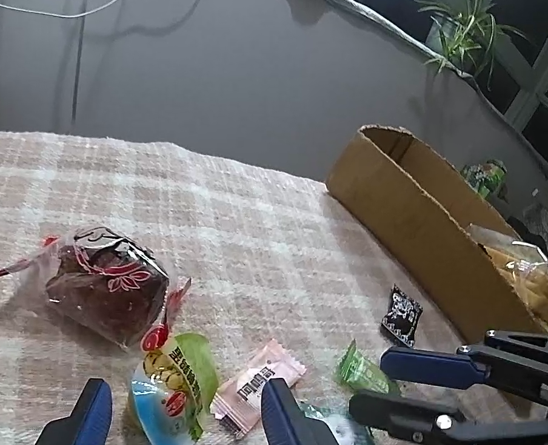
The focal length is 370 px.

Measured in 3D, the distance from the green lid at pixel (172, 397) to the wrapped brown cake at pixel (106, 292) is 43 millimeters.
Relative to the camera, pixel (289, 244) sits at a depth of 234 millimeters.
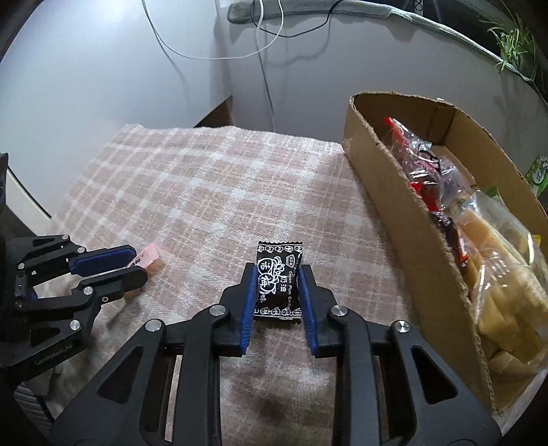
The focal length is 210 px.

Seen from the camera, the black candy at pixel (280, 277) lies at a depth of 118 millimeters.
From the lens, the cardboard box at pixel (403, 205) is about 101 millimeters away.
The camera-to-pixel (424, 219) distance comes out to 82 millimeters.
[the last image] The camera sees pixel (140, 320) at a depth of 116 millimeters.
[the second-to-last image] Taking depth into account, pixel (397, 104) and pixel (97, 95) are 597 millimeters apart.
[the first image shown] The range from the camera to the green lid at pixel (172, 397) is 106 millimeters.
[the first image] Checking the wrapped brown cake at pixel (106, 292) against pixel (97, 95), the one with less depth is the wrapped brown cake at pixel (106, 292).
